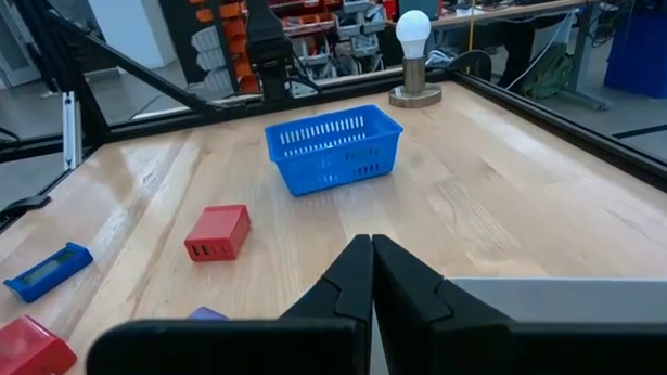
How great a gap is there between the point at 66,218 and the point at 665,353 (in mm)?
575

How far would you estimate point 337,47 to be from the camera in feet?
7.483

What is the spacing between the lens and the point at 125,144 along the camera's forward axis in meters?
0.678

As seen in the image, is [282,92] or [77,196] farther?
[282,92]

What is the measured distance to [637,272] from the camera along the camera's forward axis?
0.840 feet

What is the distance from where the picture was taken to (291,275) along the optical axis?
309mm

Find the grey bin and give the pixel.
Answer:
(551,318)

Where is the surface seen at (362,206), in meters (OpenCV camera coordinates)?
(0.033, 0.021, 0.385)

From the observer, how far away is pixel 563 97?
112.45 inches

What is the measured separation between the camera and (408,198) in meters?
0.384

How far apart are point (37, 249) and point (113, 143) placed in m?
0.347

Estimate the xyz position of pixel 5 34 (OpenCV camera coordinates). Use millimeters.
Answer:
(-4022, -1885, 4264)

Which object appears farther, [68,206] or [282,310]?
[68,206]

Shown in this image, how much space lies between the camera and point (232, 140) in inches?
24.16

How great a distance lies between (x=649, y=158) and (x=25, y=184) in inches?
36.11

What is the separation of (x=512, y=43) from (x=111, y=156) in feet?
9.356

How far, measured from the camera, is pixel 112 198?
1.603 ft
